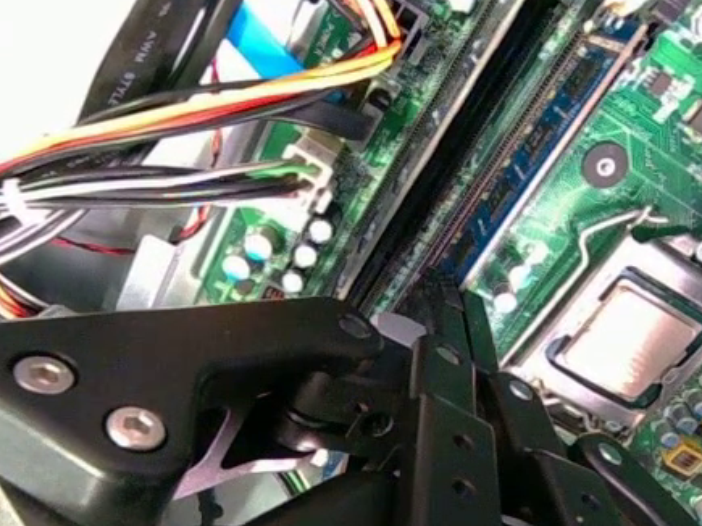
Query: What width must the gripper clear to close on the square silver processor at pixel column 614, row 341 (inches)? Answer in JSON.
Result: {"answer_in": 2.2}
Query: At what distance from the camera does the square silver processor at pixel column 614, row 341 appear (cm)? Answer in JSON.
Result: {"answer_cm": 18.8}
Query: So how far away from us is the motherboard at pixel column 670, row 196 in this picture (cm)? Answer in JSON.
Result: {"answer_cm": 17.0}
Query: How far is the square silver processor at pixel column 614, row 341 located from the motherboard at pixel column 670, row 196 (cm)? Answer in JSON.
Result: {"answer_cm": 4.4}
